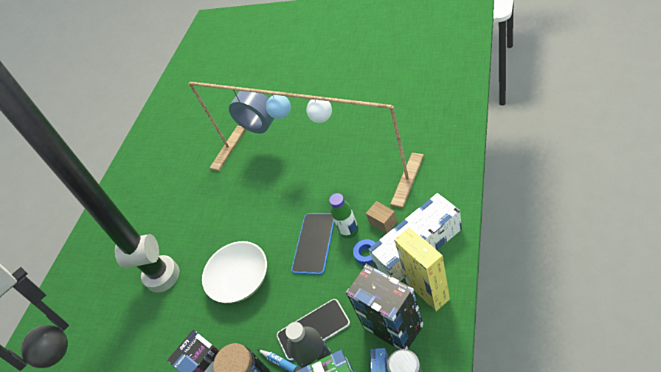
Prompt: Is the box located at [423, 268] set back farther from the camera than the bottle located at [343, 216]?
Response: no

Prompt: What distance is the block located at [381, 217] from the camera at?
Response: 1.17 m

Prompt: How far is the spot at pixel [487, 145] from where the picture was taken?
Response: 2.18 m

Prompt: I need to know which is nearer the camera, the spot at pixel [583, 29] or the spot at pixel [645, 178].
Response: the spot at pixel [645, 178]

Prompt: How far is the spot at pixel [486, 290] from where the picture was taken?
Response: 1.80 m

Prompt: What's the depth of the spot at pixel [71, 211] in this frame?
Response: 2.56 m

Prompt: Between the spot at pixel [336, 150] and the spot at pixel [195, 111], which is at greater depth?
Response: the spot at pixel [195, 111]

